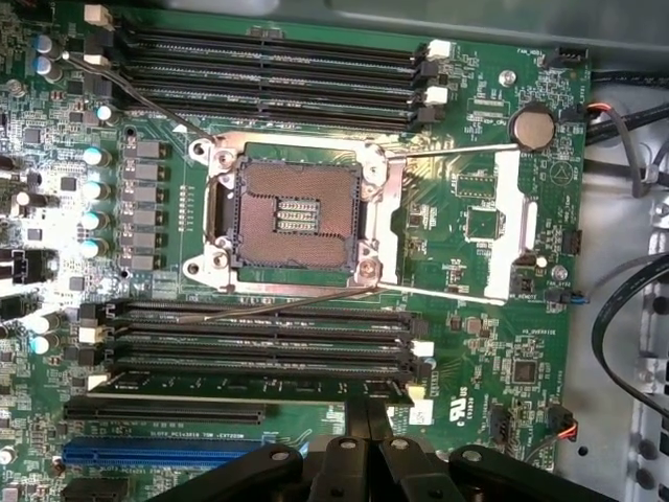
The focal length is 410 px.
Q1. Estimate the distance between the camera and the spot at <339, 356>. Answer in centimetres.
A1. 20.2 cm

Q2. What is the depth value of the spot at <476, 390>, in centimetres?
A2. 21.1 cm

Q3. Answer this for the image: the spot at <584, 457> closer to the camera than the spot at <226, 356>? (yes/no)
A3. No

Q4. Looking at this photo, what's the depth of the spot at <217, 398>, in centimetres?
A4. 17.2 cm

